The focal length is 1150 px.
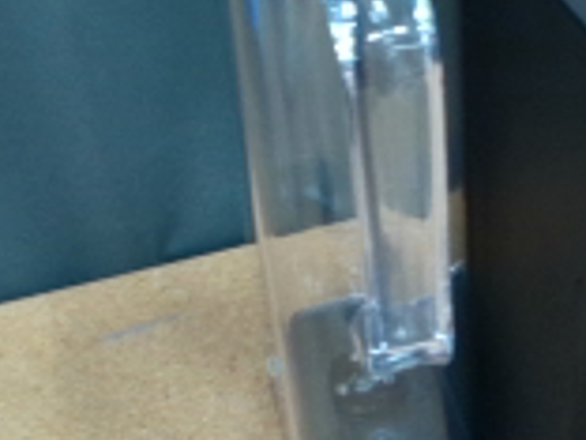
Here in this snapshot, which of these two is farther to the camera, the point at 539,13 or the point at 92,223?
the point at 92,223

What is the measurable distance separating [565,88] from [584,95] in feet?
0.041

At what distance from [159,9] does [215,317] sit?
16.1 centimetres

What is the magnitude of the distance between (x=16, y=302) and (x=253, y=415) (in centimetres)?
15.9

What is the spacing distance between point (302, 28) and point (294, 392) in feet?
0.563

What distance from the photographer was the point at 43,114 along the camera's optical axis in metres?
0.597

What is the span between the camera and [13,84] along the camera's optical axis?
58.5 centimetres

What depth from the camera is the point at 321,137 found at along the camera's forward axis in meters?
0.335

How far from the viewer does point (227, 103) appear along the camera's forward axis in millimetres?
620

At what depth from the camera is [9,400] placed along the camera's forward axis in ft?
1.904

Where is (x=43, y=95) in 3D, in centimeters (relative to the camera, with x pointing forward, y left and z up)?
(59.2, 12.5, 6.3)

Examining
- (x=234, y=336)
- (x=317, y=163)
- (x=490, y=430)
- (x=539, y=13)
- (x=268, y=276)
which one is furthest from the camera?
(x=234, y=336)

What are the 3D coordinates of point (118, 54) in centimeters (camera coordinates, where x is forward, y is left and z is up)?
(58.9, 8.8, 8.4)

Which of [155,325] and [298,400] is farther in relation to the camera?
[155,325]

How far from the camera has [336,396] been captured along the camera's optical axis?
0.440m

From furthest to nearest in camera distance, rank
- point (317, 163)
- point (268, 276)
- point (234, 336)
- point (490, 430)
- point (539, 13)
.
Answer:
point (234, 336), point (490, 430), point (268, 276), point (317, 163), point (539, 13)

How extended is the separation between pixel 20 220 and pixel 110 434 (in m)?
0.136

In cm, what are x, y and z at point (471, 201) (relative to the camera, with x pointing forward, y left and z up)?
(40.5, -6.3, 0.6)

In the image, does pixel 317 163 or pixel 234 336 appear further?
pixel 234 336

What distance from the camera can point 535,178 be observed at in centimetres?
33.5

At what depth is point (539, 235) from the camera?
13.63 inches

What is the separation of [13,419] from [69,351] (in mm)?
46

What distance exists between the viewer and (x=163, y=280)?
0.635 meters
